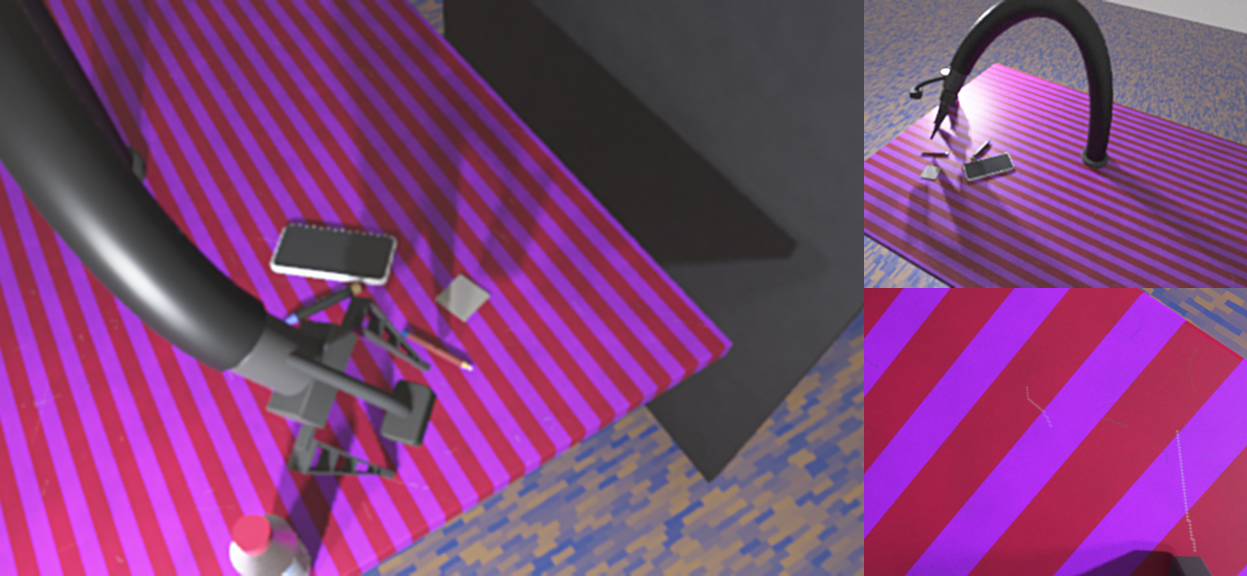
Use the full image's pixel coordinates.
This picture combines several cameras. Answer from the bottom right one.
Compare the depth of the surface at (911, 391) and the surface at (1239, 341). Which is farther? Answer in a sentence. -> Ranking the surface at (911, 391) and the surface at (1239, 341) by depth, the farther comes out as the surface at (1239, 341).
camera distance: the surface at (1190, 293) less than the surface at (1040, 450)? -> No.
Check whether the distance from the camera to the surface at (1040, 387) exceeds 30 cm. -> No.
